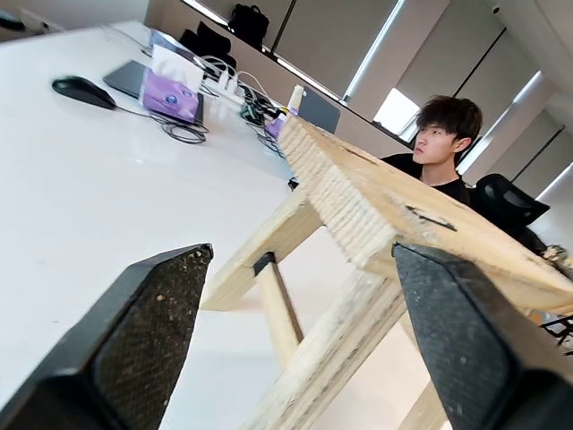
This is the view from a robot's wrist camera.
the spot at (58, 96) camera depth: 52.2 cm
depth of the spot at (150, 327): 6.4 cm
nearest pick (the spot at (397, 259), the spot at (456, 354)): the spot at (456, 354)
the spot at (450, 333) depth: 6.5 cm
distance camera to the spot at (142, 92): 62.5 cm
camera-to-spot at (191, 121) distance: 70.4 cm
